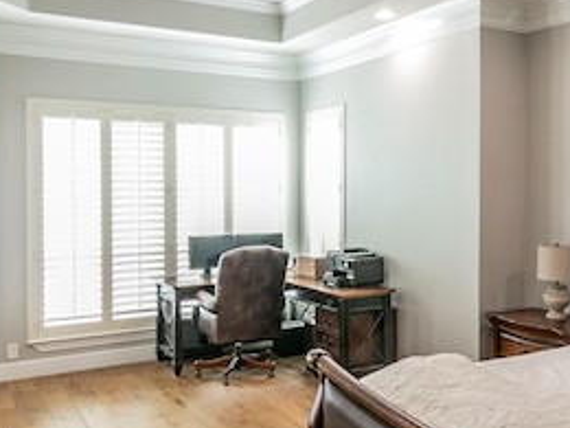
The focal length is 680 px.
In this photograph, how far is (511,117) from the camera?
441 centimetres

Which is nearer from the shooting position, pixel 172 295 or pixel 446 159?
pixel 446 159

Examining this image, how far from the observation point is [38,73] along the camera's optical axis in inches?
221

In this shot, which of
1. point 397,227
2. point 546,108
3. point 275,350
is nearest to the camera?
point 546,108

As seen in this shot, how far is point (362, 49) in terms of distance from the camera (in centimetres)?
554

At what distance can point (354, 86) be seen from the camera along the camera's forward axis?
18.8 feet

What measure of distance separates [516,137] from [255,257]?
2.17 metres

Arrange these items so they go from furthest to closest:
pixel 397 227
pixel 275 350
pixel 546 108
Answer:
pixel 275 350 → pixel 397 227 → pixel 546 108

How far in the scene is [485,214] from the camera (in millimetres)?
4300

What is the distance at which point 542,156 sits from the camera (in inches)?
171

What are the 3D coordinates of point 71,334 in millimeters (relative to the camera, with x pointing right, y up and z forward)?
(-1695, -980, 5776)

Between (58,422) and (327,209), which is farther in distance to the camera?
(327,209)

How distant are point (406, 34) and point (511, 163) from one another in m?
1.28

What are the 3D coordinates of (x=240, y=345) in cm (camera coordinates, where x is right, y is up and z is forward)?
(-34, -107, 561)

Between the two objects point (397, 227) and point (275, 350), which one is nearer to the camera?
point (397, 227)

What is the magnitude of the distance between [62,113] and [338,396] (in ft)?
12.9

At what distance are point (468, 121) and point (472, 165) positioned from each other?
295 mm

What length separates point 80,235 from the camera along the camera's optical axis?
5765mm

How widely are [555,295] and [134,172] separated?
3.59 metres

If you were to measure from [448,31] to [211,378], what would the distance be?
125 inches

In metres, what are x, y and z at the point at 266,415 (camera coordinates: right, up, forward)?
(-0.11, -1.34, 4.57)

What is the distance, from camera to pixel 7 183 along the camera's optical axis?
5.55 meters

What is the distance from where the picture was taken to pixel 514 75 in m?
4.42
